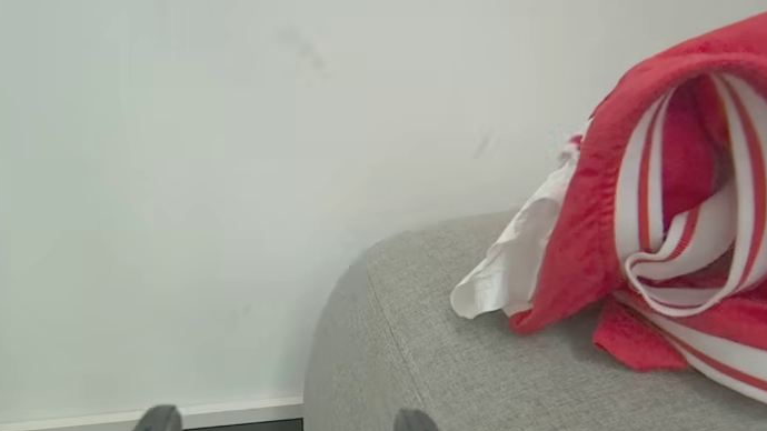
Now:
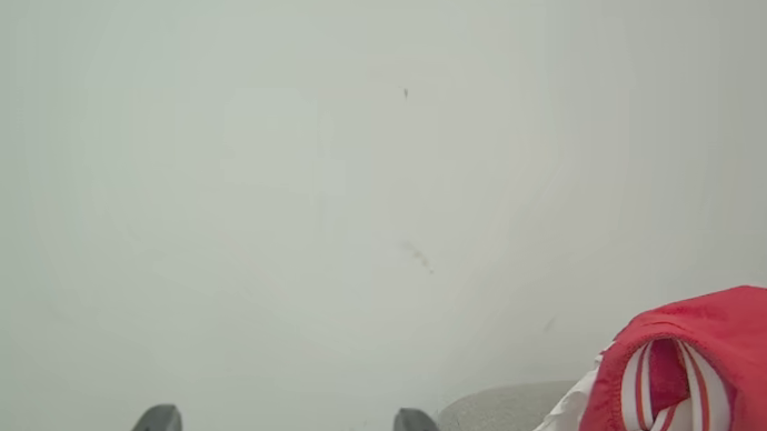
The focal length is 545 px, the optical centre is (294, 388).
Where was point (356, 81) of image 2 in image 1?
out of view
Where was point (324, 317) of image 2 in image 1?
[184, 149]
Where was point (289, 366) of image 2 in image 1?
[148, 223]
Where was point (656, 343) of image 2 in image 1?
[679, 92]
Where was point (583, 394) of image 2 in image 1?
[551, 202]
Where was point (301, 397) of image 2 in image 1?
[171, 265]
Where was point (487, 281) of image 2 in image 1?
[398, 84]
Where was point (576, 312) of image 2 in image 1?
[511, 125]
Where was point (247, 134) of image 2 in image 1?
out of view
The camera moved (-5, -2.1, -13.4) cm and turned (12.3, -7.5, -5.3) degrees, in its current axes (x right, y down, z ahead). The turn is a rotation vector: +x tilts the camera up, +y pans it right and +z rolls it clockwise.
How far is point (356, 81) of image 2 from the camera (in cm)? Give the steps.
In image 1: out of view, so can't triangulate
Depth by eye ≈ 52.8 cm
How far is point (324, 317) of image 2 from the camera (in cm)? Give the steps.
In image 1: (184, 149)
Lens distortion: small
Corrected for the turn = (184, 149) rotated by (-12.3, 7.5, 5.3) degrees = (277, 276)
Parallax in x = 277 - 324 = -47 px
Pixels from centre = 277 - 294 = -17 px
Depth = (focal length × move right - pixels from centre × move ahead) / parallax = (545 × (-5) - (-17) × (-13.4)) / (-47) = (-2725 - 227.8) / (-47) = -2952.8 / (-47) = 62.8 cm
